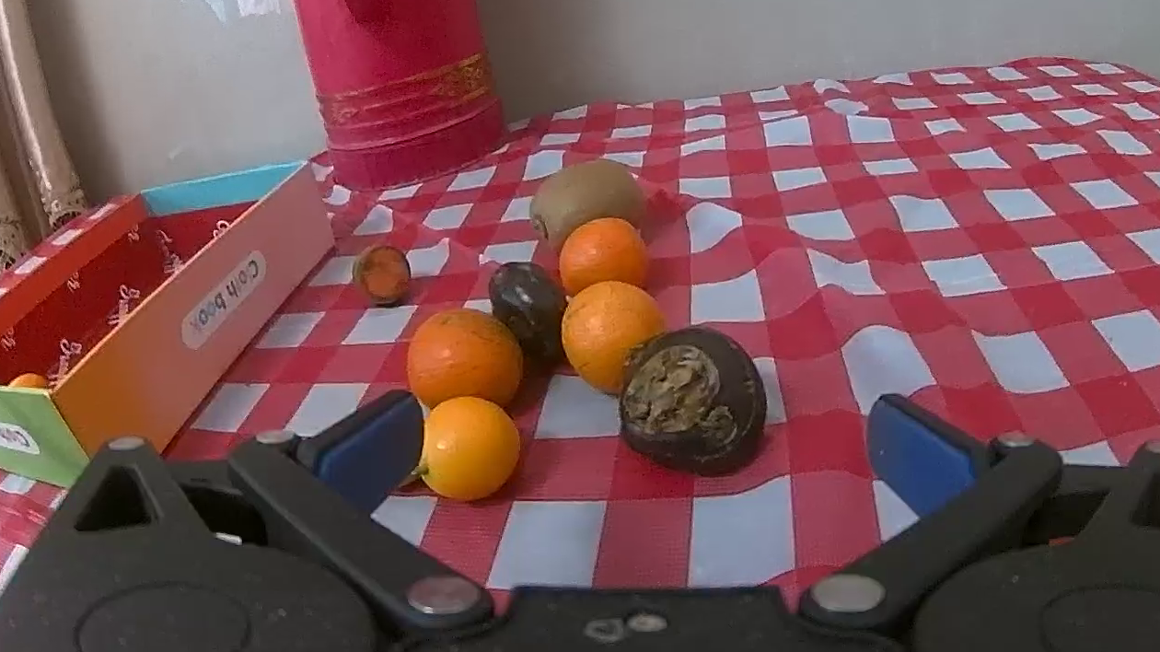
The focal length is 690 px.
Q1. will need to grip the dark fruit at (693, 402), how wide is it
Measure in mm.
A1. around 42 mm

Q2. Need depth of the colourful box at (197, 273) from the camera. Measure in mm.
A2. around 271 mm

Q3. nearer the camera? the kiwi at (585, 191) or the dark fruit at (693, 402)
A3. the dark fruit

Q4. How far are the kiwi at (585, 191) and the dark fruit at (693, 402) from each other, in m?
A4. around 0.159 m

